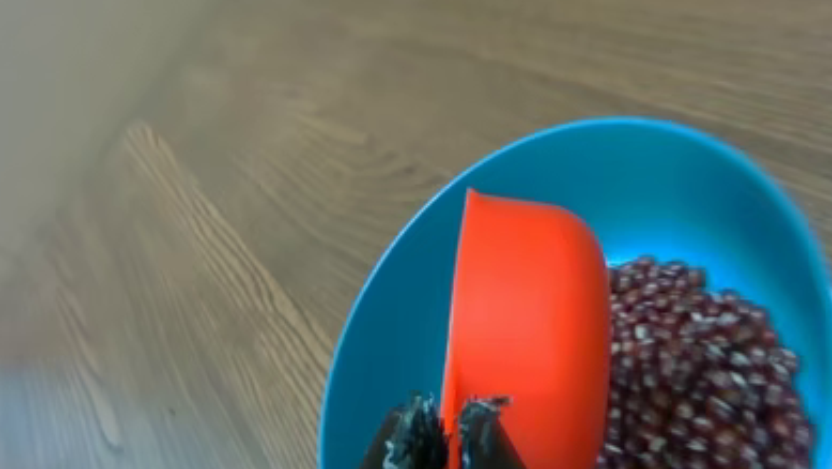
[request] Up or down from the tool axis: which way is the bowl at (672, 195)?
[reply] down
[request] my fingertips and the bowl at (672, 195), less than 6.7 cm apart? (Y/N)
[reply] N
